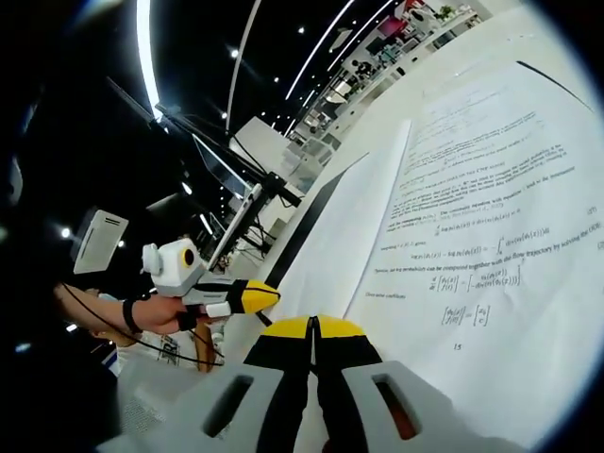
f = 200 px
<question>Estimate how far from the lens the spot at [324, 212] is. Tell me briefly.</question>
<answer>About 13.1 inches.</answer>
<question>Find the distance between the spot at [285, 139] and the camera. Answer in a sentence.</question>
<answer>I'd estimate 173.5 inches.</answer>
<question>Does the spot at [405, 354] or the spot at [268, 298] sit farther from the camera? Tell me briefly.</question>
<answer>The spot at [268, 298], I'd say.</answer>
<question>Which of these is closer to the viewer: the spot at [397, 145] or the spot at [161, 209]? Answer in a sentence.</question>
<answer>The spot at [397, 145] is in front.</answer>
